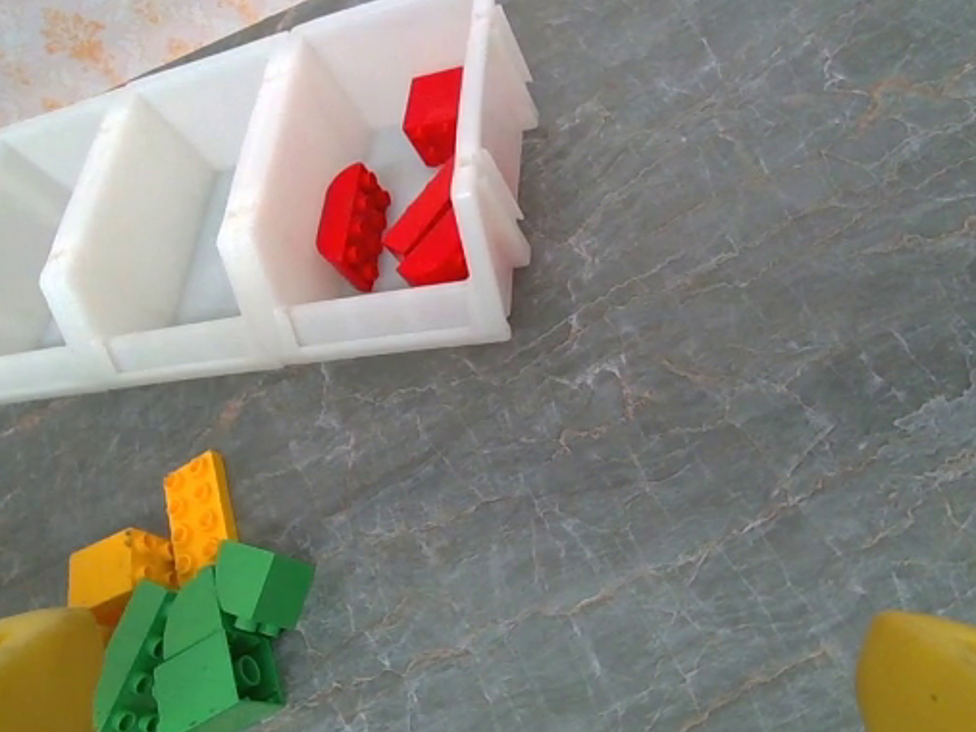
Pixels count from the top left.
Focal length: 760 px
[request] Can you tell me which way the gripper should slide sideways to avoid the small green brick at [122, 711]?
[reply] Right.
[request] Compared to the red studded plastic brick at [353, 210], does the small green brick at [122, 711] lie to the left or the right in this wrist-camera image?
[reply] Left.
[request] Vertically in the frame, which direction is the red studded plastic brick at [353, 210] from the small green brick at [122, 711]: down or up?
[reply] Up.
